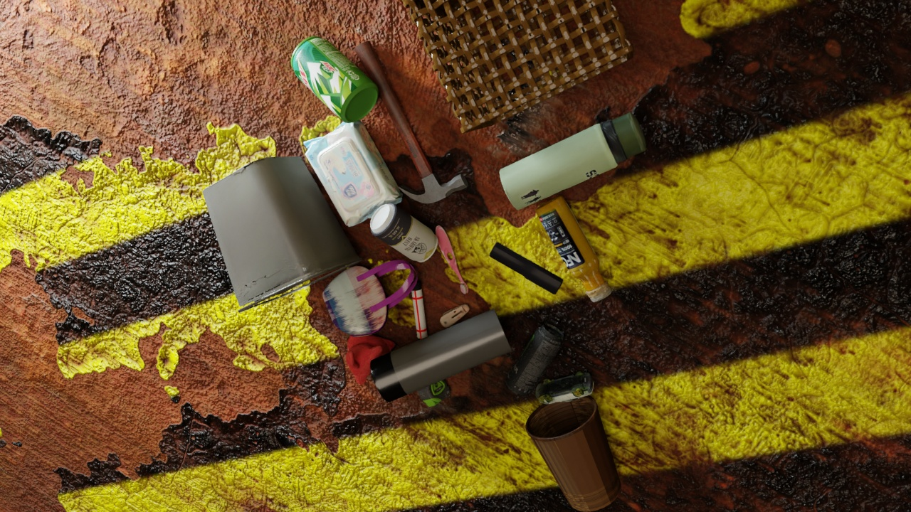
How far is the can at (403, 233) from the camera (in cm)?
114.6
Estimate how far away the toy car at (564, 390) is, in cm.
117.3
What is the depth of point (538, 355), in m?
1.143
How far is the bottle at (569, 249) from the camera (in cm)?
110.2
